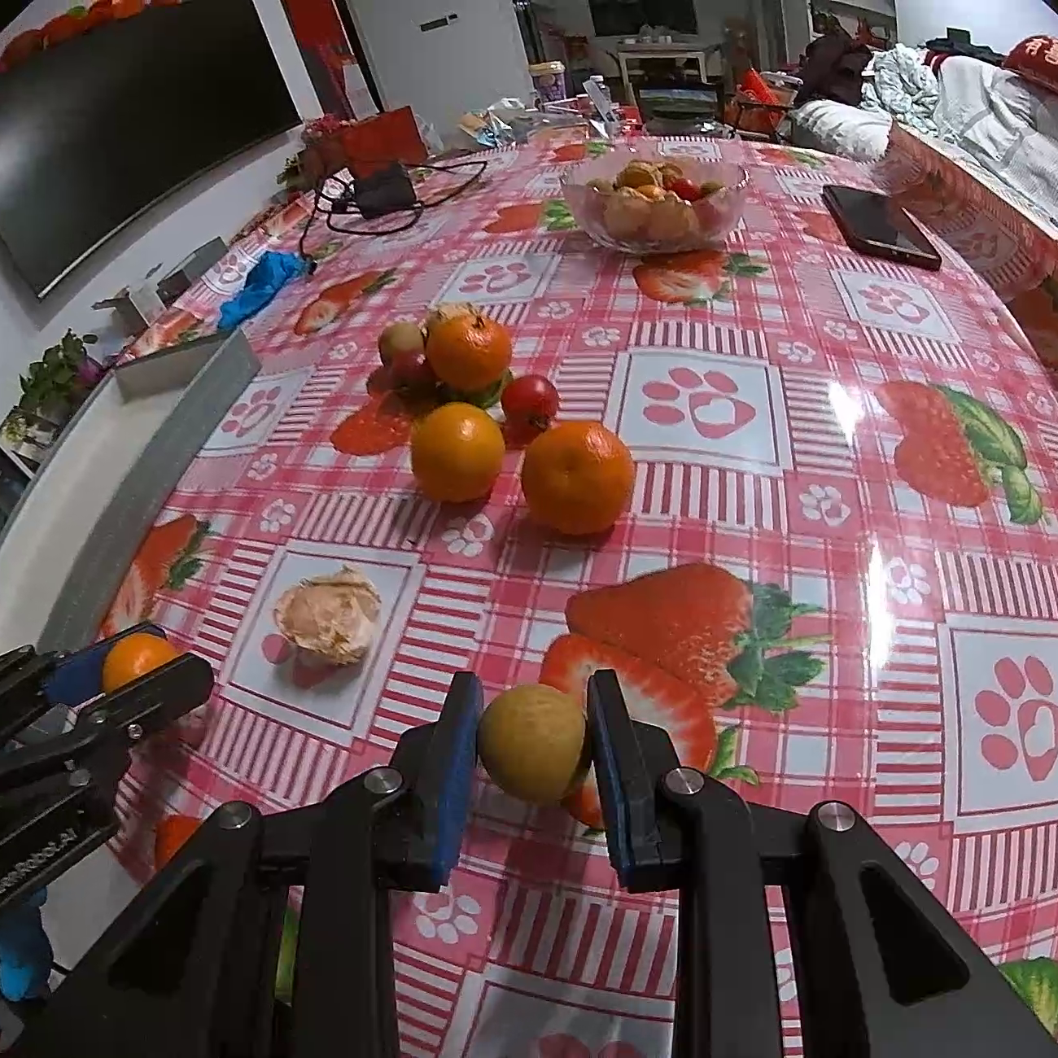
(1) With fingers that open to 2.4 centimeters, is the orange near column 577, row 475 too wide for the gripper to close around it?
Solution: Yes.
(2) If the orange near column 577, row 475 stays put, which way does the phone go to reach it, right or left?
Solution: Left.
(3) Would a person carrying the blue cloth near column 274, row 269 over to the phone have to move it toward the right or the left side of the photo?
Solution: Right.
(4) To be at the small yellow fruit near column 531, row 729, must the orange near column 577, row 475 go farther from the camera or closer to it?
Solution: Closer.
